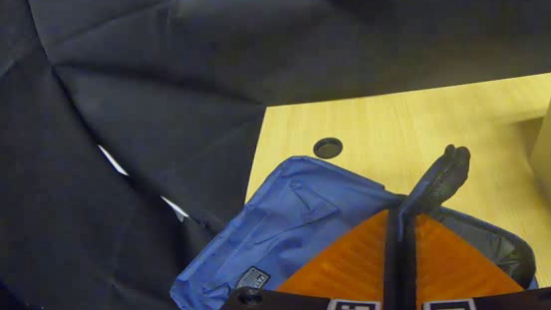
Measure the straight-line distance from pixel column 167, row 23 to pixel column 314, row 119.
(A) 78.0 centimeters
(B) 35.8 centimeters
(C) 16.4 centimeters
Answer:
(B) 35.8 centimeters
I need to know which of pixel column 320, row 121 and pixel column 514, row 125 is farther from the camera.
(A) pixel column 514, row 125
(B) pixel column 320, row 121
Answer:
(B) pixel column 320, row 121
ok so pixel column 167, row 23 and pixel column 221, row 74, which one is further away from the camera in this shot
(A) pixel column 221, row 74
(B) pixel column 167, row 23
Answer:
(A) pixel column 221, row 74
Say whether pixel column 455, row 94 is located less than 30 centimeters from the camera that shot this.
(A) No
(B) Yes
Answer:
(A) No
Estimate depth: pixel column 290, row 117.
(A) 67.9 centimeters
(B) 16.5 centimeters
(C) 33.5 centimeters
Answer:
(A) 67.9 centimeters
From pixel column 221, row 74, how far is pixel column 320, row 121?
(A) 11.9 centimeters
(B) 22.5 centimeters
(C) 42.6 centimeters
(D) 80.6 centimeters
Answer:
(B) 22.5 centimeters
